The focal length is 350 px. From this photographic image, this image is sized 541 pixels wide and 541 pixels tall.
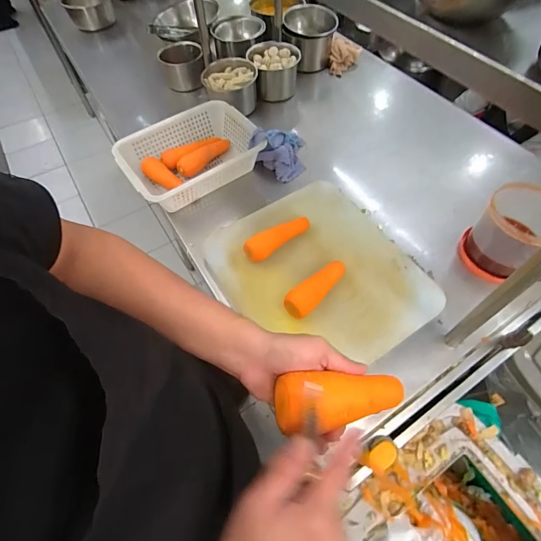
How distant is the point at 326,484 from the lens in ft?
0.983

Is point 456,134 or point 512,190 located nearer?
point 512,190

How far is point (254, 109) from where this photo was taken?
105.8 cm

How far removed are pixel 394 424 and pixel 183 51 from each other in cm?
114.8

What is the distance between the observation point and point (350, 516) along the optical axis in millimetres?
670

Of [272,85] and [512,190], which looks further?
[272,85]

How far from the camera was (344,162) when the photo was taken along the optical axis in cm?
88.2

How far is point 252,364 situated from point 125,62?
144.1 centimetres

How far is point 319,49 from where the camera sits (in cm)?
103.3

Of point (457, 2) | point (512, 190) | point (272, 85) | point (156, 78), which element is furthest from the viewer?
point (156, 78)

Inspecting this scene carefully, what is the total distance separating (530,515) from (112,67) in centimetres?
181.3

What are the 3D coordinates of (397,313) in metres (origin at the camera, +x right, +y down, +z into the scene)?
(0.236, 0.077, 0.661)

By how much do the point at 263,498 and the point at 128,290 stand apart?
0.233m

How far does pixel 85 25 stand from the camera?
1.202 meters

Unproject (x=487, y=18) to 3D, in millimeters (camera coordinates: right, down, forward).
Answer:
(227, -263, 343)

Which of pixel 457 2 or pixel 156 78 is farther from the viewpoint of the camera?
pixel 156 78

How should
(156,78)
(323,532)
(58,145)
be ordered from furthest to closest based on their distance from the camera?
(58,145) > (156,78) > (323,532)

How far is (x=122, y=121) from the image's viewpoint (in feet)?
5.153

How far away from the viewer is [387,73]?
1.098 metres

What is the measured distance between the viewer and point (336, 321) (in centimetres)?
67.8

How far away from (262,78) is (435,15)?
70.7 cm

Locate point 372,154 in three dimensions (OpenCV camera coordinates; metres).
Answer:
(0.264, -0.301, 0.881)

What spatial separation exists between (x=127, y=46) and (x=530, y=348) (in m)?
1.578
